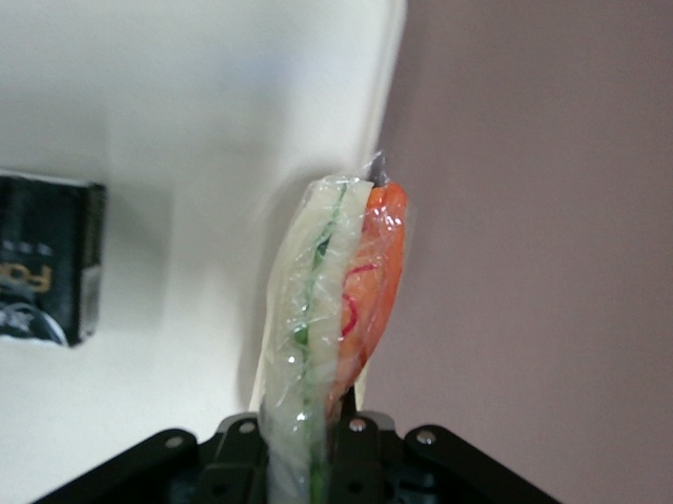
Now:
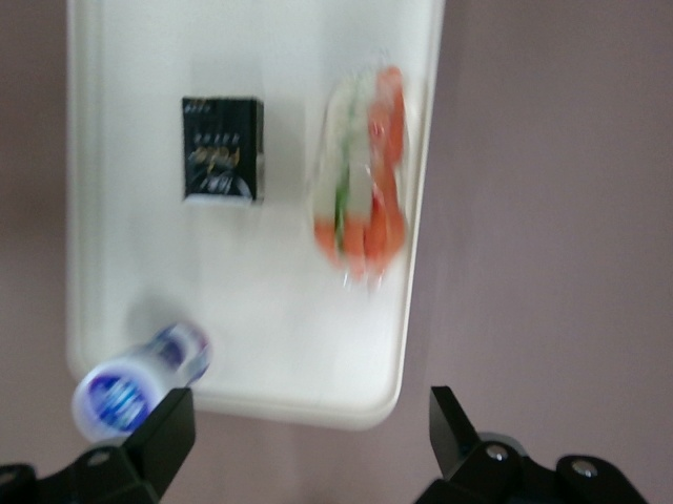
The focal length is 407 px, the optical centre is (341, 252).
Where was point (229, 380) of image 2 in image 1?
out of view
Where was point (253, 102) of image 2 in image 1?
[85, 193]
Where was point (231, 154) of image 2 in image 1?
[34, 278]
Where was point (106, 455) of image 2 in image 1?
on the gripper
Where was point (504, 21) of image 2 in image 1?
[455, 123]
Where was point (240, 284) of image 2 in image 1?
[49, 442]
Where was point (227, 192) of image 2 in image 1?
[21, 334]
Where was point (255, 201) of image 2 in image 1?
[75, 343]
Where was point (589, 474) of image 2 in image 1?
on the gripper
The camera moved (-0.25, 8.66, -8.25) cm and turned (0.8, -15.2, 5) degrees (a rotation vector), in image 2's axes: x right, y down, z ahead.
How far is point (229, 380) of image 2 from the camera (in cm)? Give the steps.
Match in image 1: out of view, so can't triangulate
Depth ≈ 33.0 cm
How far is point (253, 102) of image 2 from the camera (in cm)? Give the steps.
Match in image 1: (85, 193)
Lens distortion: small
With the camera's turn undone = (85, 193) rotated by (-0.8, 15.2, -5) degrees = (214, 221)
Disparity in y = 221 - 102 = 119 px
Pixels from centre = 221 - 252 = -31 px
Depth = (focal length · move down - pixels from centre · move ahead) / disparity = (407 · 8.66 - (-31) · (-8.25)) / 119 = (3524.62 - 255.75) / 119 = 3268.87 / 119 = 27.5 cm
